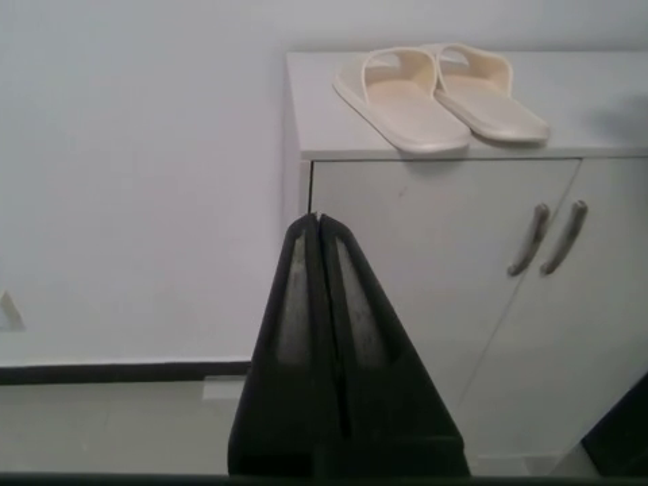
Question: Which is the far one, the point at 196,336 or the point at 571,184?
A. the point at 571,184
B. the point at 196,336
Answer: B

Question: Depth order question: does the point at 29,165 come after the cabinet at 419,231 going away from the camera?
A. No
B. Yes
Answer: B

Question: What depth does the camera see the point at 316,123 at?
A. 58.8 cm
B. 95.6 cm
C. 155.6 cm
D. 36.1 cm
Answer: D

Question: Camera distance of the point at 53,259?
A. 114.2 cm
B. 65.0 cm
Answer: B

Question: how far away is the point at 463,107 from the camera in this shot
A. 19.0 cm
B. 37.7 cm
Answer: B

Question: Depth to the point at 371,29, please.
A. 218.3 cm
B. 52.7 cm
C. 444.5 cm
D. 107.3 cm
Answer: B

